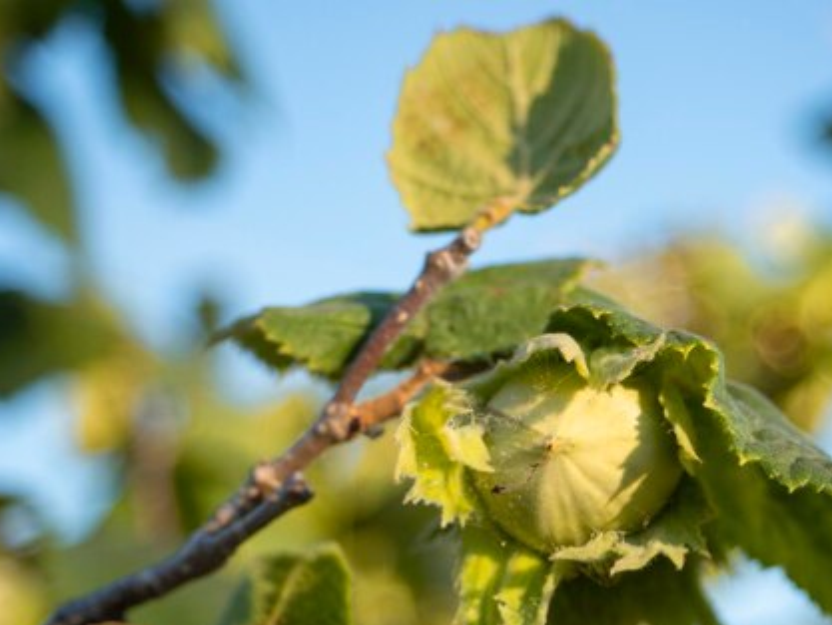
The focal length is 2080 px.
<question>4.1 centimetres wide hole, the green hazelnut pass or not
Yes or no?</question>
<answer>yes</answer>
